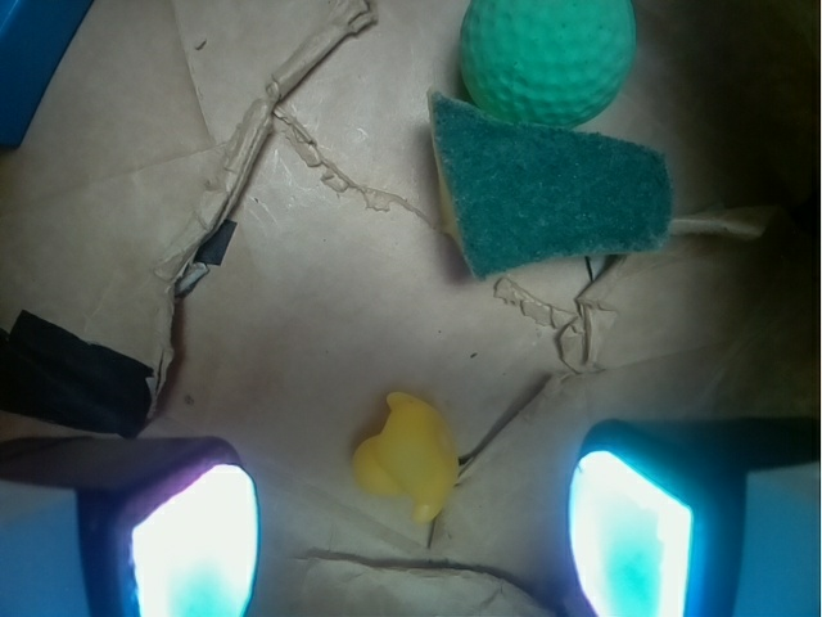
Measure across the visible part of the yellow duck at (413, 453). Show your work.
Physical size ≈ 2.8 cm
Edge pixels: (388, 496), (438, 412)
Size in the image = sqrt((438 - 388)^2 + (496 - 412)^2) = 98 px
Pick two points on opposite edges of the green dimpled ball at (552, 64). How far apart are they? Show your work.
Physical size ≈ 3.7 cm
Edge pixels: (460, 64), (631, 64)
Size in the image = 631 - 460 = 171 px
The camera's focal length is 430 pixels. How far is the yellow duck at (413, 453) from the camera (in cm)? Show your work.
Depth = focal length * physical size / size in the image = 430 * 2.8 / 98 = 12.3 cm
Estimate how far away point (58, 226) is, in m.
0.115
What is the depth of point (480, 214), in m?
0.096
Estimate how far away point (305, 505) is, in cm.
13.5
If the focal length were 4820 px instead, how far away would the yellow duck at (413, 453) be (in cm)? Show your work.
Depth = focal length * physical size / size in the image = 4820 * 2.8 / 98 = 137.7 cm
